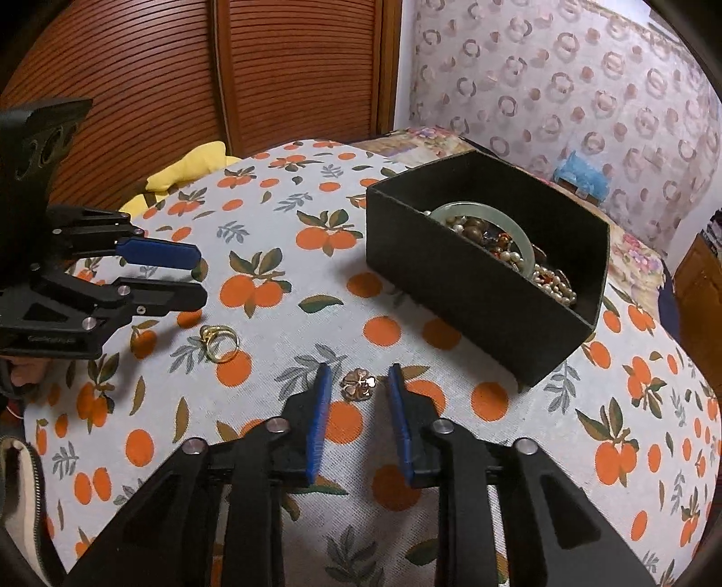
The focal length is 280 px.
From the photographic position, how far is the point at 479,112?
4.837 ft

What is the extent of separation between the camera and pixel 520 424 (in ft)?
0.369

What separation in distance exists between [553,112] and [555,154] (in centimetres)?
30.2

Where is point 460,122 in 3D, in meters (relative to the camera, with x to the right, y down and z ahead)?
(0.738, -1.335, 1.623)

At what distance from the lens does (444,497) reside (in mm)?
54

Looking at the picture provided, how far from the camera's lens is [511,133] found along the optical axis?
142.8 cm

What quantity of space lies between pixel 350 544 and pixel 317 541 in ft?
0.045

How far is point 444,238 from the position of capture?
11.7cm

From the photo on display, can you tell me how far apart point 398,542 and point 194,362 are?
0.136 m

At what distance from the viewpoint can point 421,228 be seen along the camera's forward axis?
0.124 m

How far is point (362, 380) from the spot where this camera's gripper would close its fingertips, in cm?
0.1

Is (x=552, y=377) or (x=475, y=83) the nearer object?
(x=552, y=377)

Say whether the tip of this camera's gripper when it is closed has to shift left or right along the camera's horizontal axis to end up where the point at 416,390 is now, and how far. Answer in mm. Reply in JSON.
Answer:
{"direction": "right", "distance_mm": 26}

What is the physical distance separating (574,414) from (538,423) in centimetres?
2.8

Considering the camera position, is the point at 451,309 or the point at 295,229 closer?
the point at 451,309

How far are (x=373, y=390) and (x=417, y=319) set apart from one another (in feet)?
0.160

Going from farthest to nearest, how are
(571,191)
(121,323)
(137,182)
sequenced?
(571,191), (137,182), (121,323)

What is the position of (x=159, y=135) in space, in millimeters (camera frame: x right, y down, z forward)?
(-569, -481, 523)

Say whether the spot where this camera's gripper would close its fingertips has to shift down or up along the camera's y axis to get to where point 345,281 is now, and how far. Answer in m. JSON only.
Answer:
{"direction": "up", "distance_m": 0.051}

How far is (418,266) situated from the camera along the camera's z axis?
5.58 inches

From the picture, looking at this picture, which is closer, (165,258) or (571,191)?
(165,258)

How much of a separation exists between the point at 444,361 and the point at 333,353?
0.188ft

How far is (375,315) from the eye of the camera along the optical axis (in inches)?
6.10

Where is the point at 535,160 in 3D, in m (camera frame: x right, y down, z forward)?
(1.202, -0.985, 1.429)

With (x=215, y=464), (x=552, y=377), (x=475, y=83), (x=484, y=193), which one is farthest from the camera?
(x=475, y=83)

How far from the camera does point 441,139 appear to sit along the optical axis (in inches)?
43.11

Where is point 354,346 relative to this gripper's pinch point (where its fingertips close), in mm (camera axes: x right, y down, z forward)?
(-4, -15, 13)
